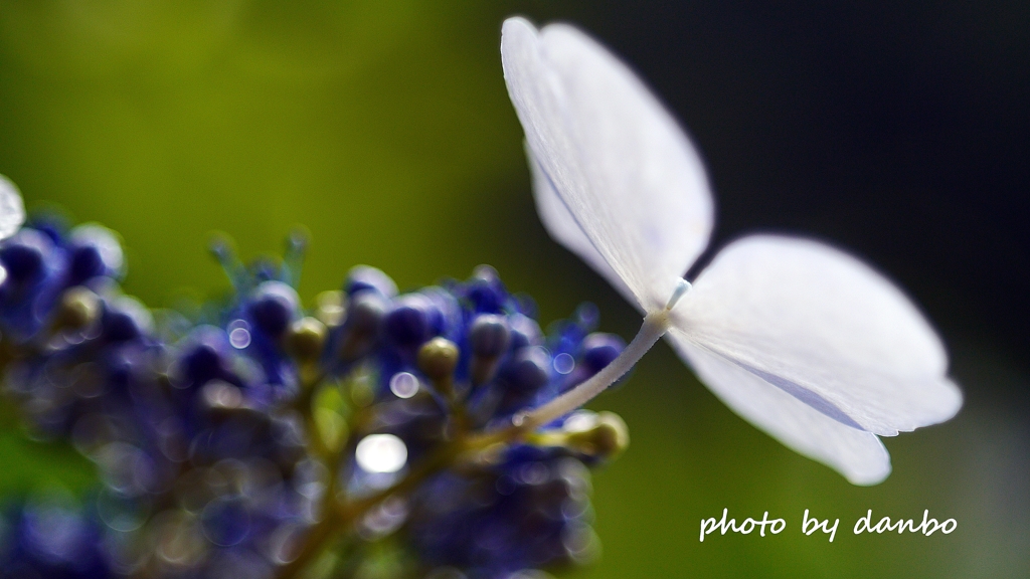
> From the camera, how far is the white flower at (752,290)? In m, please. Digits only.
0.088
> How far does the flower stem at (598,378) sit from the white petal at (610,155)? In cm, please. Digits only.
1.4
